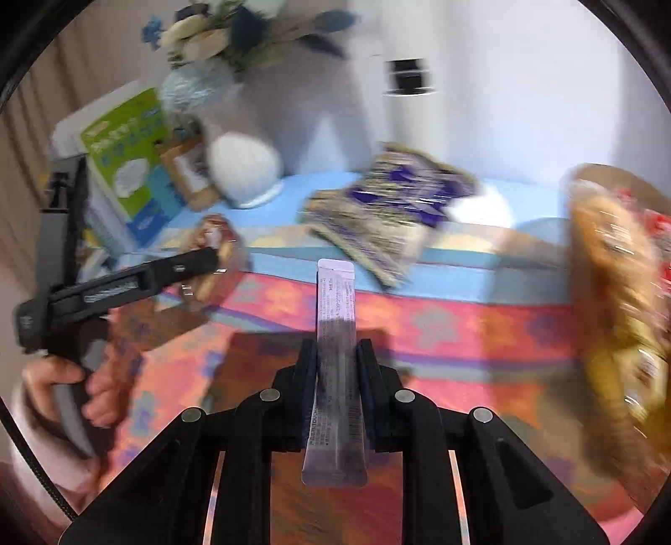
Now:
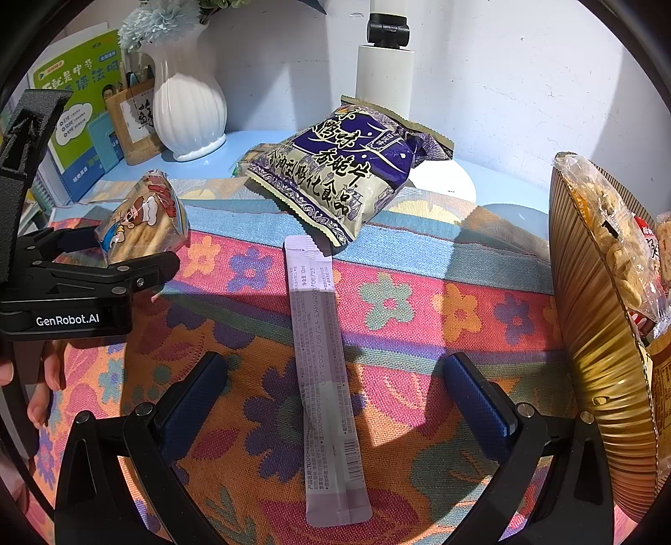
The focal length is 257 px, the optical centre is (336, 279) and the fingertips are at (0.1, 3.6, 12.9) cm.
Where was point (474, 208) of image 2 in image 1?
[507, 232]
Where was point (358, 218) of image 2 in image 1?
[408, 261]
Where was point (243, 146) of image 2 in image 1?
[300, 191]
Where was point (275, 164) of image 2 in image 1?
[332, 215]
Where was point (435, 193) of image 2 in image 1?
[473, 224]
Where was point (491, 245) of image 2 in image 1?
[522, 266]
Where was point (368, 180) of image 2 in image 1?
[413, 226]
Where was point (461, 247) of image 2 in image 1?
[496, 272]
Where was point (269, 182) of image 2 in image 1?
[329, 232]
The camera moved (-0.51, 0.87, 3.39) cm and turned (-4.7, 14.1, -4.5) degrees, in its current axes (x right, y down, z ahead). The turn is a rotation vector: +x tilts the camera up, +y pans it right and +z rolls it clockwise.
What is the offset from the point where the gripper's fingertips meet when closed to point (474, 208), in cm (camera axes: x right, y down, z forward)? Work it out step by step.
Same point in image 1: (507, 232)
Lens distortion: too large to triangulate
Depth ~ 16.7 cm
Right of the camera ~ 10.4 cm
Down from the camera ~ -5.4 cm
Offset = (right, down, depth) - fingertips = (10.4, -5.4, 16.7) - (0.1, 3.6, 12.9) = (10.3, -9.0, 3.8) cm
Between the fingers? no
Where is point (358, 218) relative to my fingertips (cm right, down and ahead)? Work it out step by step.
Same point in image 1: (408, 261)
Lens distortion: small
Corrected for the turn = (408, 261) rotated by (4.7, -14.1, 4.5) degrees = (345, 244)
Parallax in y = 244 - 218 = 26 px
Pixels from centre = 244 - 279 = -35 px
Depth = (focal length * move down - pixels from centre * move ahead) / parallax = (257 * 0.87 - (-35) * 3.39) / 26 = (223.59 - (-118.65)) / 26 = 342.24 / 26 = 13.2 cm
Right of the camera = (x - centre x) * depth / focal length = (358 - 336) * 13.2 / 257 = 1.1 cm
Down from the camera = (y - centre y) * depth / focal length = (218 - 279) * 13.2 / 257 = -3.1 cm
Offset = (right, down, depth) - fingertips = (1.1, -3.1, 13.2) - (0.1, 3.6, 12.9) = (1.0, -6.7, 0.3) cm
Between the fingers? no
